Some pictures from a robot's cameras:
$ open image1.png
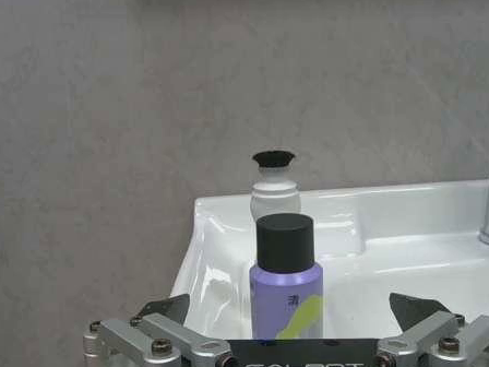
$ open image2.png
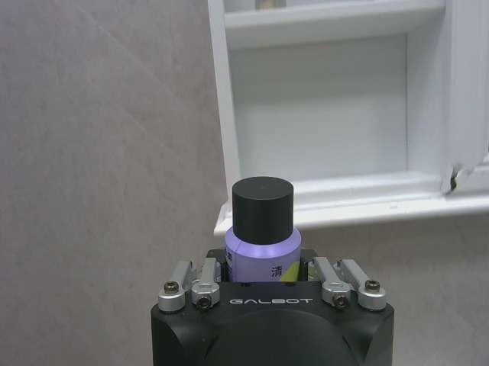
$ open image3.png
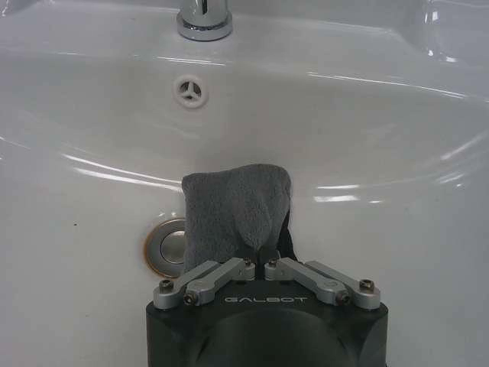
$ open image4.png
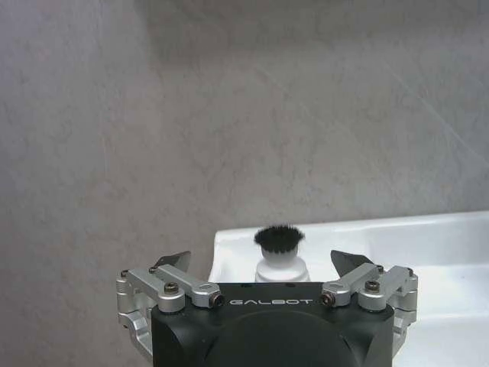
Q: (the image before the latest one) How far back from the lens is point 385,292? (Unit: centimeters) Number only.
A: 23.2
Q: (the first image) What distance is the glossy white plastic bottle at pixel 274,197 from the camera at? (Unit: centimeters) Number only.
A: 35.0
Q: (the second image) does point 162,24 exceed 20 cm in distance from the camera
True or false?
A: true
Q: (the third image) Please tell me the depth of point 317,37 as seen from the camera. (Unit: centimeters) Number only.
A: 26.5
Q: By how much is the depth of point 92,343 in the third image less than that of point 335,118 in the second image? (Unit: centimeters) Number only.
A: 25.6
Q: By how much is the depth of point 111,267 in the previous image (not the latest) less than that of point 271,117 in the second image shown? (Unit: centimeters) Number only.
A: 21.8
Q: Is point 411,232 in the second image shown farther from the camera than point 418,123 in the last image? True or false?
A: true
